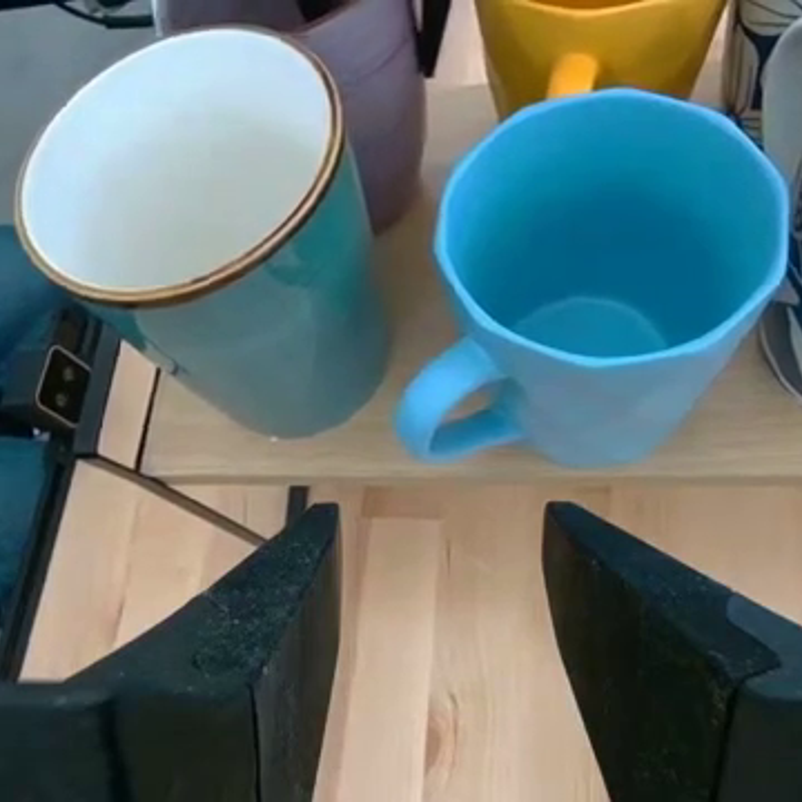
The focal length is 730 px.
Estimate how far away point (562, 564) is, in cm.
9.8
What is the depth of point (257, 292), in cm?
19.8
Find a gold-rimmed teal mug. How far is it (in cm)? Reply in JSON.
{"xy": [221, 248], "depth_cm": 19.1}
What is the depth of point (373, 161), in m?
0.294
